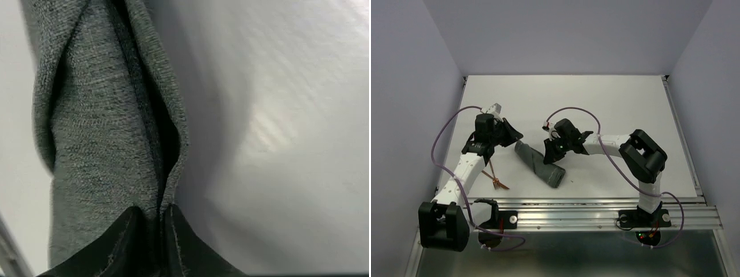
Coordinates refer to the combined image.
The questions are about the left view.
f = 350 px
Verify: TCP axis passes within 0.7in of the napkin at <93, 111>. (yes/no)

No.

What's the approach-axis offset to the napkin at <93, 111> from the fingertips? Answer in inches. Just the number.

1.1

